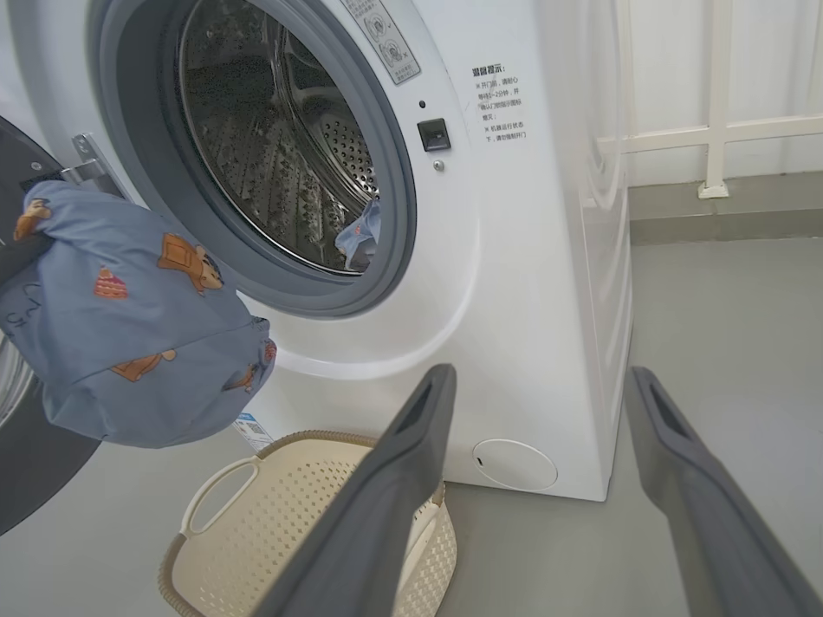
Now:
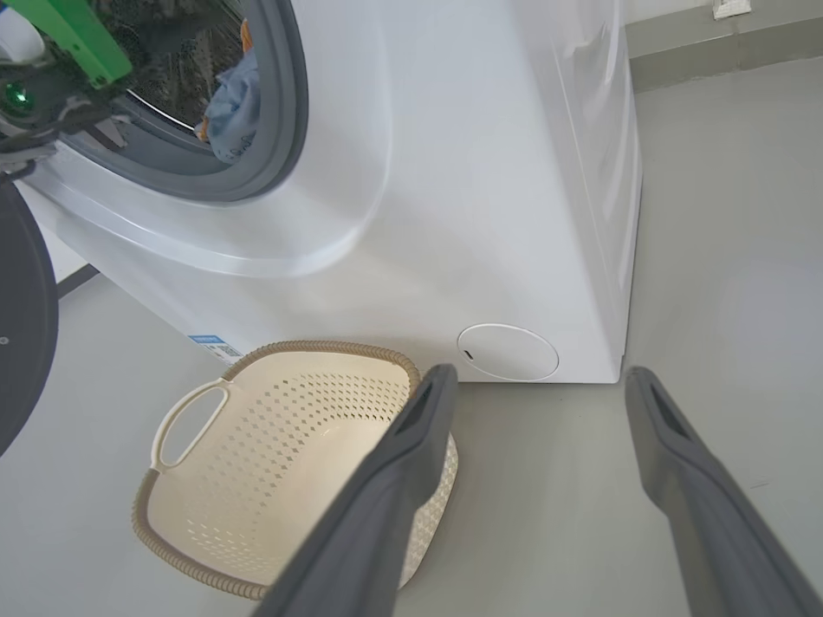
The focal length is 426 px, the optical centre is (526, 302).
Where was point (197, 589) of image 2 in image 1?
out of view
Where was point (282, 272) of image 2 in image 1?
[340, 372]
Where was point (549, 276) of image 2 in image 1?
[562, 407]
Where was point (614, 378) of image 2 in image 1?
[602, 497]
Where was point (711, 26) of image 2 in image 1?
[696, 203]
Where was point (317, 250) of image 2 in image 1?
[376, 359]
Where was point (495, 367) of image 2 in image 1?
[499, 475]
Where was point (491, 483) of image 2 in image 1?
[485, 584]
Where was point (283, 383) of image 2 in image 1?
[306, 466]
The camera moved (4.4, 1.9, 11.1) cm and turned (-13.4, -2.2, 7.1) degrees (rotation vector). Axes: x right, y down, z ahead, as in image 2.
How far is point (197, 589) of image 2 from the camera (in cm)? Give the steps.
Same point in image 1: out of view, so can't triangulate
Estimated depth ≈ 49.2 cm
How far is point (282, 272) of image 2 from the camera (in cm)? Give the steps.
Same point in image 1: (340, 372)
Lens distortion: small
Without the rotation = (340, 372) rotated by (13.4, 2.2, -7.1) degrees = (366, 292)
Shift in x = 366 − 282 = 84 px
Pixels from centre = 366 − 526 = -160 px
Depth = (focal length × move right − pixels from centre × move ahead) / shift = (426 × 4.4 − (-160) × 11.1) / 84 = (1874.4 − (-1776)) / 84 = 3650.4 / 84 = 43.5 cm
